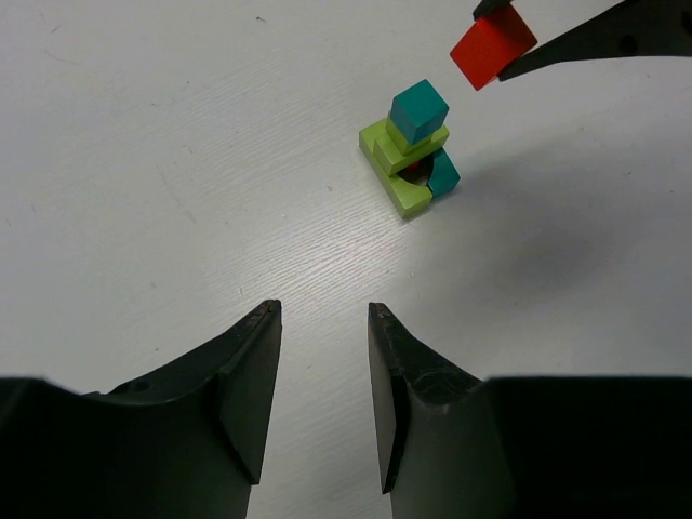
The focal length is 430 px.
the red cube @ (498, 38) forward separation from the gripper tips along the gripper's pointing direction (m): 0.124
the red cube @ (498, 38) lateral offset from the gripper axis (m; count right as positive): 0.079
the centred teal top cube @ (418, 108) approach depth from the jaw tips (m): 0.158
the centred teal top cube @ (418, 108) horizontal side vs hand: right
